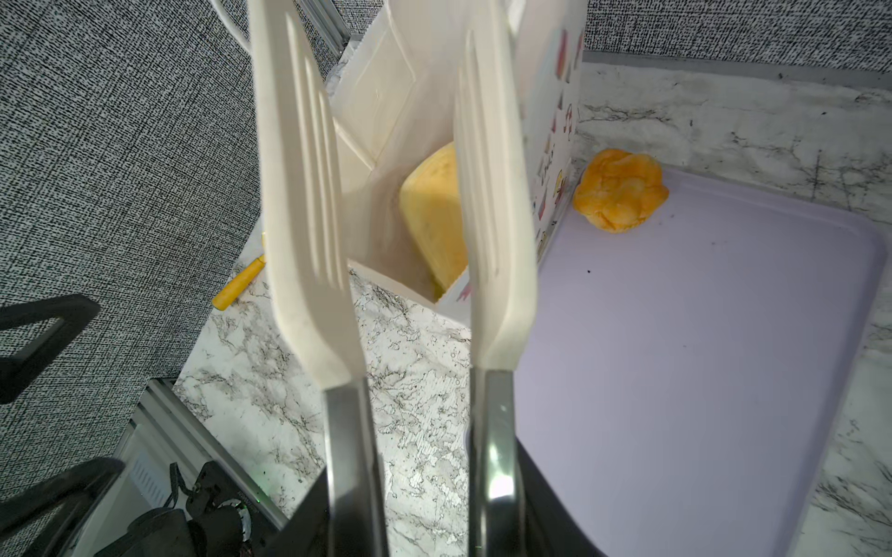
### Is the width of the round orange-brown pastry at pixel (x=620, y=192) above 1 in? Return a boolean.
true

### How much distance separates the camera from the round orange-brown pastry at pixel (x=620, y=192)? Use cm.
I'd estimate 33 cm.

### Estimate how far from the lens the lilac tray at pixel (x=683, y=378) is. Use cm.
It's roughly 31 cm from the lens.

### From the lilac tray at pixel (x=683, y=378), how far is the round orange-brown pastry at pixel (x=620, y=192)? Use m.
Around 0.18 m.

